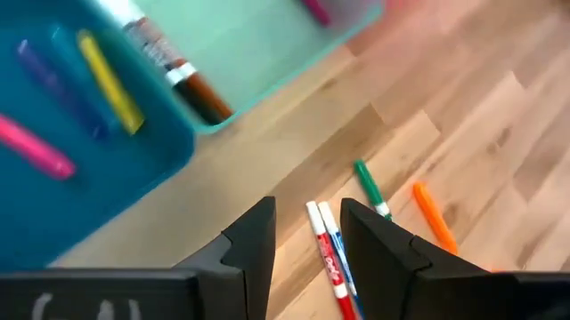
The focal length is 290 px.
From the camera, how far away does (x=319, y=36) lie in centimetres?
28.4

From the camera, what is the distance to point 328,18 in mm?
277

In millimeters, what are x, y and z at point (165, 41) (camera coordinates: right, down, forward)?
(-100, -100, 235)

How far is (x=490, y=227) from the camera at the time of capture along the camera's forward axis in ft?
1.067

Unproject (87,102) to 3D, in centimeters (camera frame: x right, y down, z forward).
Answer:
(-15.1, -4.5, 21.7)

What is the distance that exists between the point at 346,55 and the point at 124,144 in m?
0.222

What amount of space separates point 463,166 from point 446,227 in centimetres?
7.2

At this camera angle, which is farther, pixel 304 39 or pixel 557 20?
pixel 557 20

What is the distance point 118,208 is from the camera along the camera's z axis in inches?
8.75

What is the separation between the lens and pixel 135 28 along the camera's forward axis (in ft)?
0.747

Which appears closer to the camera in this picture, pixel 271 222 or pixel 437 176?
pixel 271 222

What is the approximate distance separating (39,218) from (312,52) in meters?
0.263

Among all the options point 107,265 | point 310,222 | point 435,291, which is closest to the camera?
point 435,291

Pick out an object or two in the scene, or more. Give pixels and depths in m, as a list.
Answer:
- blue bin (106,80): 0.214 m

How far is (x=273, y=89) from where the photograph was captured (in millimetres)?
265

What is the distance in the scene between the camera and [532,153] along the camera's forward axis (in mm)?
355

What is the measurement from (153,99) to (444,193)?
0.974 feet

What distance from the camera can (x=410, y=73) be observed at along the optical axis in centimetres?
31.3
